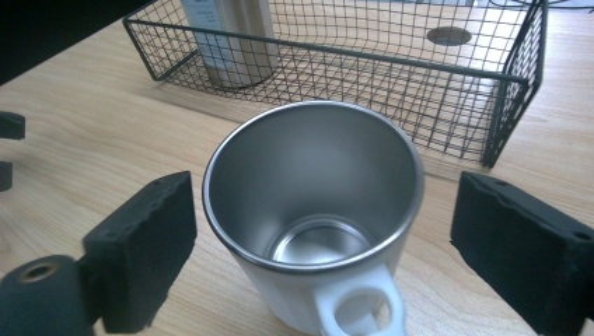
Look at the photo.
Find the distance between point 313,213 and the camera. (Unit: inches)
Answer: Close to 7.4 in.
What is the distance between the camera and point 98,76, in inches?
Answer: Depth: 16.5 in.
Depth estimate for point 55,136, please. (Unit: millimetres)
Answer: Close to 337 mm.
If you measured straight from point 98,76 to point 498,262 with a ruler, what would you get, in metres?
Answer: Best guess: 0.496 m.
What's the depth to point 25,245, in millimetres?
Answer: Somewhere near 243 mm.
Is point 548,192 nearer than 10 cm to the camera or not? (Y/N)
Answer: N.
